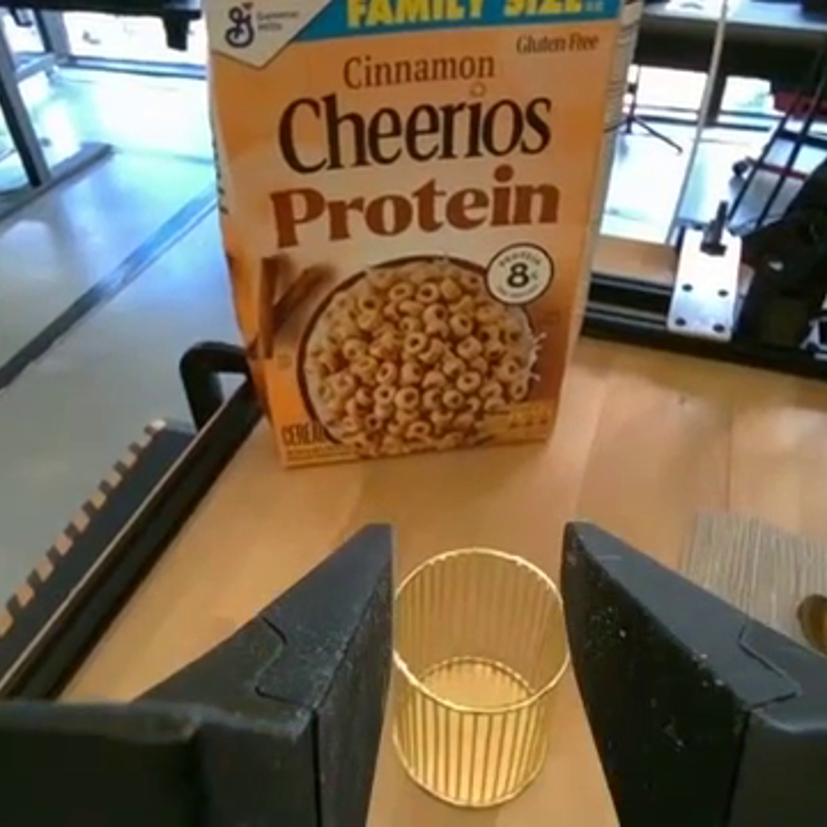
fingers-to-cup at (474, 688) vertical offset, tool frame (cm) = 22 down
fingertips to the cereal box at (412, 219) (cm) = 35
axial distance tip to the cup at (474, 688) (cm) = 23
